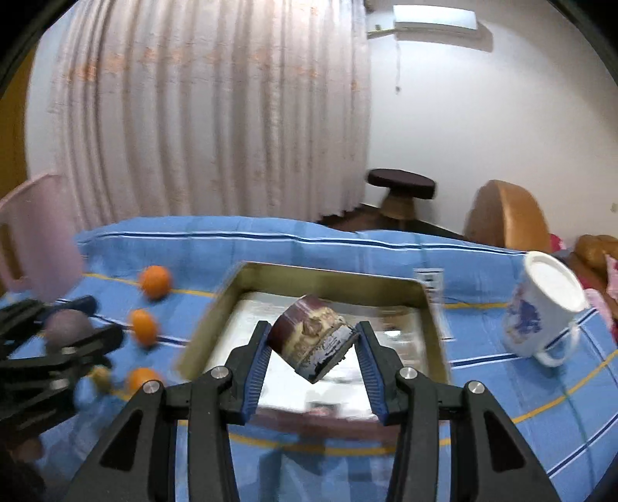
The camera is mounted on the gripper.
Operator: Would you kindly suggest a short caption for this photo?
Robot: A gripper holds a small patterned object over a tray on a blue-covered surface.
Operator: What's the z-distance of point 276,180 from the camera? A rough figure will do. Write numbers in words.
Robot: one hundred thirty-eight centimetres
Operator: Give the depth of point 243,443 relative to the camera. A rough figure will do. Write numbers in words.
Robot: thirteen centimetres
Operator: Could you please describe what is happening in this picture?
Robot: A black gripper with blue pads is holding a small brown and white patterned object above a rectangular tray. The tray rests on a blue striped cloth, with some orange round items, a pink pitcher-like container and a white mug around it. Behind are a long pale curtain, a stool, brown seating and a wall-mounted air conditioner.
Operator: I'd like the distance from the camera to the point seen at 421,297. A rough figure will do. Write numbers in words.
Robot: twenty-three centimetres
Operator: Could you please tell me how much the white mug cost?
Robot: I'm sorry, but the photo doesn't show what the mug cost, so I can't tell.
